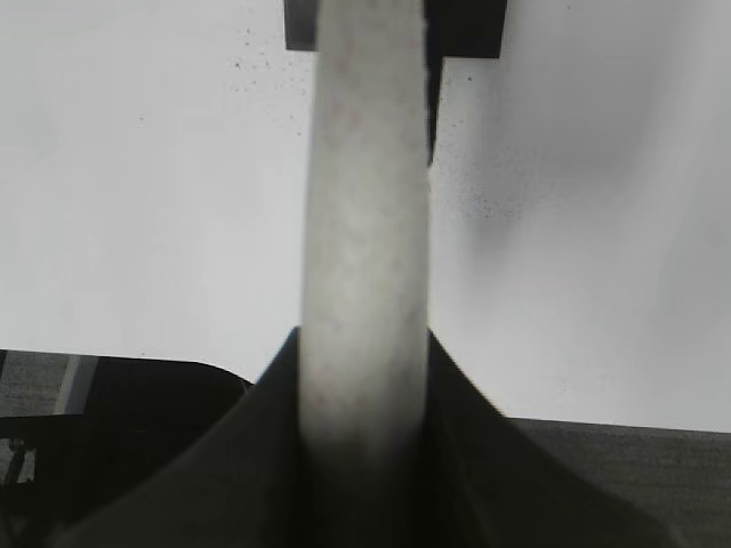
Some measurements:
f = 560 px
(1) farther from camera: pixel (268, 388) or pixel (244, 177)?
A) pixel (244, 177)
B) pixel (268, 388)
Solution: A) pixel (244, 177)
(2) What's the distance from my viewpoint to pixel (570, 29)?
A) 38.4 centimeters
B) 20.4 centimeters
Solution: B) 20.4 centimeters
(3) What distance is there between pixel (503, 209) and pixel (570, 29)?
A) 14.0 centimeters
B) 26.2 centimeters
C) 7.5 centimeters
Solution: C) 7.5 centimeters
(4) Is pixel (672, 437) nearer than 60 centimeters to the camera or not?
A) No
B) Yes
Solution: A) No
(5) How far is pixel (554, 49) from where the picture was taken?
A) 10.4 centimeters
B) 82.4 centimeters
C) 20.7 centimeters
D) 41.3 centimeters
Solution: C) 20.7 centimeters
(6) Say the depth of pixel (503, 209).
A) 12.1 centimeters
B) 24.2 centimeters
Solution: B) 24.2 centimeters
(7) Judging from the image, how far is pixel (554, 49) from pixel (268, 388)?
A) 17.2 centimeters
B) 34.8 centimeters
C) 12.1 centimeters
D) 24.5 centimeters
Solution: A) 17.2 centimeters
